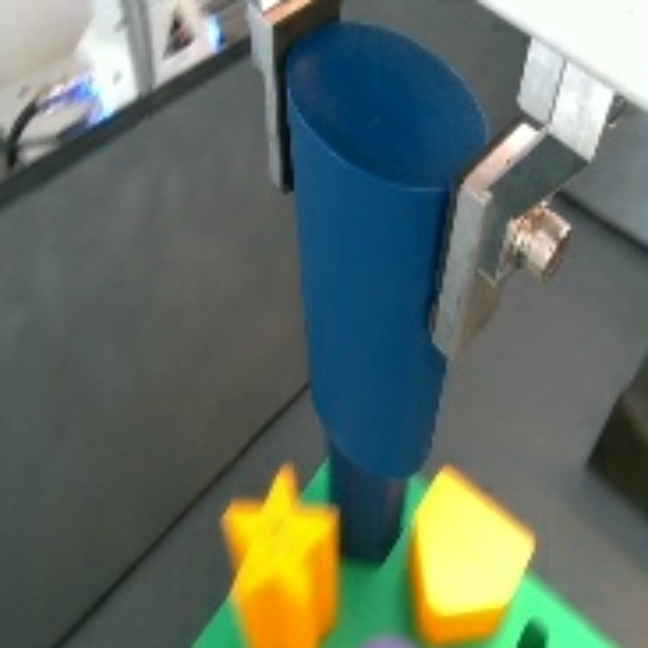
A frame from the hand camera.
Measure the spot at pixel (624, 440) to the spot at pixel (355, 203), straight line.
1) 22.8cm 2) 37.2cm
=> 2) 37.2cm
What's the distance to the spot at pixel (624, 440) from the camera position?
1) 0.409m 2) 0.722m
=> 1) 0.409m
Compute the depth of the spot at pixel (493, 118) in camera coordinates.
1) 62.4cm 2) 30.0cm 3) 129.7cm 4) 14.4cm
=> 1) 62.4cm
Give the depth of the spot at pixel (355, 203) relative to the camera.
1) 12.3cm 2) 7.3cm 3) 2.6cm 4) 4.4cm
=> 1) 12.3cm
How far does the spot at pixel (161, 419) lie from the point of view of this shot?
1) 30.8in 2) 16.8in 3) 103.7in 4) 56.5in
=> 2) 16.8in
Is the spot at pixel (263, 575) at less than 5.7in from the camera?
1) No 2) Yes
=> 1) No
